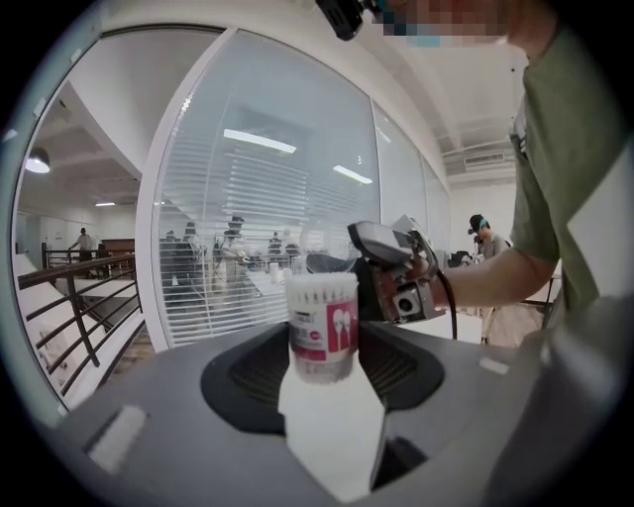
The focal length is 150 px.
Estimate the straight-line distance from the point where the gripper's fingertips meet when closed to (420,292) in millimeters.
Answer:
122

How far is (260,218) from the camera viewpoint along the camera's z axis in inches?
19.90

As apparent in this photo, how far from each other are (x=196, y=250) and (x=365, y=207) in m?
0.81

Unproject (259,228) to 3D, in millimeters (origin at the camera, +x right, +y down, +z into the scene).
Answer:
(-211, -85, 506)

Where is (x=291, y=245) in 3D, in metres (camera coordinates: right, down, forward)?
(-0.105, -0.028, 0.580)

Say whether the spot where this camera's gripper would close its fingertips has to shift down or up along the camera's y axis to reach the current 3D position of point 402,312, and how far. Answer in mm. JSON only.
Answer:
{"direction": "down", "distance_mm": 21}

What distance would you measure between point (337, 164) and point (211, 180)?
1.846 ft

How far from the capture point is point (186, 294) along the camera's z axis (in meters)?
0.38

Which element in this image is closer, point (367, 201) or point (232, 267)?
point (232, 267)

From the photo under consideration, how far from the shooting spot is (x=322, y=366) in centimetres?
7.8

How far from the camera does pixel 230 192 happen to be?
1.444ft

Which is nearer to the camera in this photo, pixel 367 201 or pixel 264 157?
pixel 264 157

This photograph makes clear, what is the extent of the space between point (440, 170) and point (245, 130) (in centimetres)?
311.1

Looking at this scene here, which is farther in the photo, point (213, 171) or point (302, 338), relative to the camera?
point (213, 171)

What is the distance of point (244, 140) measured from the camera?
1.437ft

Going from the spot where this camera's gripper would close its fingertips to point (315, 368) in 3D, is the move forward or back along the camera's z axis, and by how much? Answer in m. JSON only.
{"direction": "back", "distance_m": 0.031}

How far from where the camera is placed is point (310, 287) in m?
0.08

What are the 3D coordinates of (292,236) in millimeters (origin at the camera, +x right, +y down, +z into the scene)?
(-101, -63, 579)

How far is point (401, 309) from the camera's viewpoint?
0.16 metres

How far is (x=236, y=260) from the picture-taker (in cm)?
46.9

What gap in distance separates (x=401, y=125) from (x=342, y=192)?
129.3 centimetres

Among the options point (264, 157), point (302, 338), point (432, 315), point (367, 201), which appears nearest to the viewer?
point (302, 338)

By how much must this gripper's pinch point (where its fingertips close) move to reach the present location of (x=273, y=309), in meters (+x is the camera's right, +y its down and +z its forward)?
(-0.182, 0.171, 0.439)

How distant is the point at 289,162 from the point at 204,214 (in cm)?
37.5

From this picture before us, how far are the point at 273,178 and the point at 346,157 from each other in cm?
43.2

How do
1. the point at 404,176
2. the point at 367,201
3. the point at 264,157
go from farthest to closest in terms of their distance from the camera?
the point at 404,176
the point at 367,201
the point at 264,157

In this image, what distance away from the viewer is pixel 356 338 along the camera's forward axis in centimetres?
8.6
